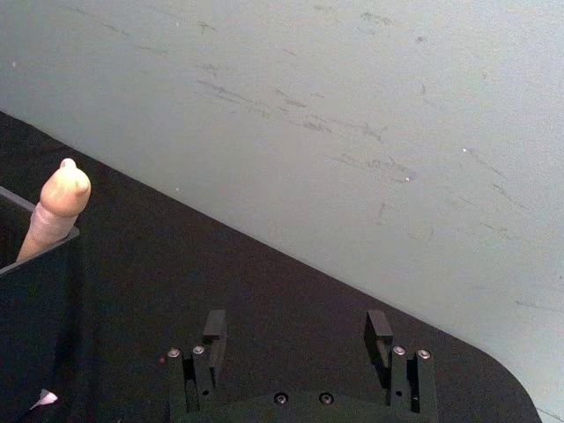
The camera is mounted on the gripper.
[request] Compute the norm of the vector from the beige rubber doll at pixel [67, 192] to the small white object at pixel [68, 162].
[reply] 1.3 cm
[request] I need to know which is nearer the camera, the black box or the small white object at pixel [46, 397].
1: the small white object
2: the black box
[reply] 2
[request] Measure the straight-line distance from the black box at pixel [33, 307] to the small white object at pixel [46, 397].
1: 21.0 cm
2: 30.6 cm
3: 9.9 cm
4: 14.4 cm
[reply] 3
